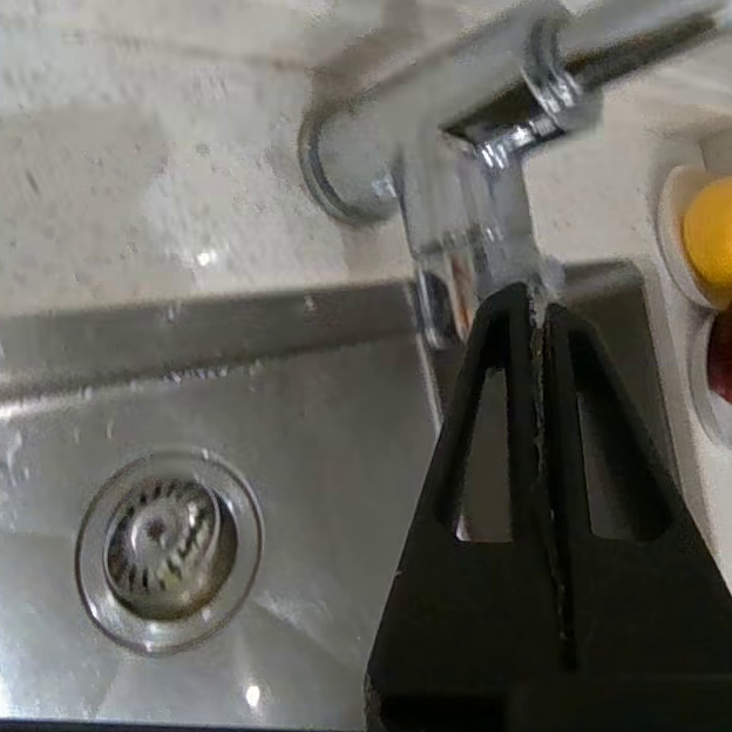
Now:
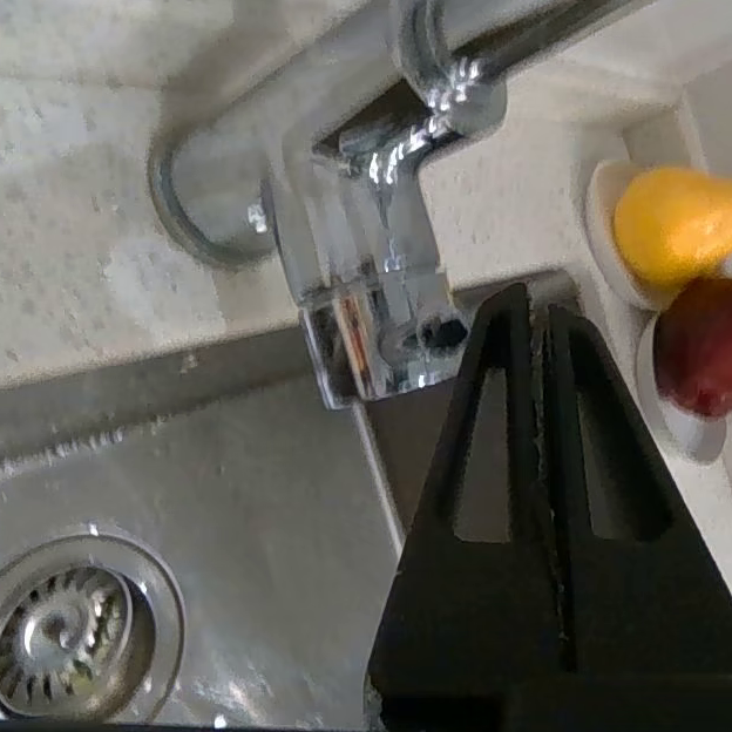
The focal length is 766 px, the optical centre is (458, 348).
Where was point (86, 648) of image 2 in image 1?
[178, 552]
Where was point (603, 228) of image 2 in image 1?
[672, 228]
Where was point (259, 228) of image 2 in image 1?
[383, 195]
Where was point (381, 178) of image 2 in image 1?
[494, 163]
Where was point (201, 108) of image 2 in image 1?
[345, 92]
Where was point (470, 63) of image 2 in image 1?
[576, 76]
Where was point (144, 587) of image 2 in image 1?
[231, 506]
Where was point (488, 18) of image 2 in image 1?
[598, 39]
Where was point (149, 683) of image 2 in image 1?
[228, 590]
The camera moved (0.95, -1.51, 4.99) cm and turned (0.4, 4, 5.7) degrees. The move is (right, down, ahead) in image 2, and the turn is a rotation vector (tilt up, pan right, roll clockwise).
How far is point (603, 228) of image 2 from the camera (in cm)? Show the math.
In image 1: (672, 228)
Lens distortion: small
With the camera's turn undone = (672, 228) rotated by (-0.4, -4, -5.7) degrees = (603, 218)
Disparity in y = 218 - 228 = -10 px
Pixels from centre = 218 - 348 = -130 px
Depth = (focal length * move down - pixels from centre * move ahead) / disparity = (766 * (-1.51) - (-130) * 4.99) / (-10) = (-1156.66 - (-648.7)) / (-10) = -507.96 / (-10) = 50.8 cm
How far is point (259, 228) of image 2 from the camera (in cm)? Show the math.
In image 1: (383, 195)
Lens distortion: small
With the camera's turn undone = (383, 195) rotated by (-0.4, -4, -5.7) degrees = (314, 210)
Disparity in x = 314 - 259 = 55 px
Pixels from centre = 314 - 458 = -144 px
Depth = (focal length * move right - pixels from centre * move ahead) / disparity = (766 * 0.95 - (-144) * 4.99) / 55 = (727.7 - (-718.56)) / 55 = 1446.26 / 55 = 26.3 cm
